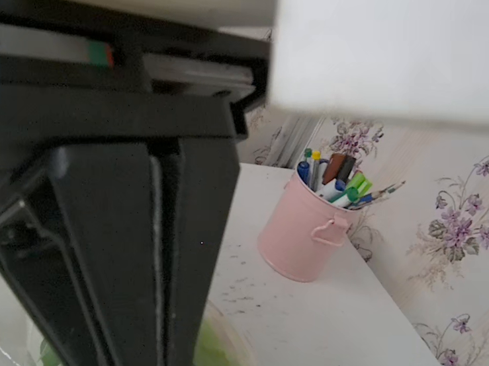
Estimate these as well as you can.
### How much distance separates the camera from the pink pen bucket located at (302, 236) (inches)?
The depth is 21.5 in.

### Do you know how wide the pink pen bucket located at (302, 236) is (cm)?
The pink pen bucket located at (302, 236): about 8.5 cm.

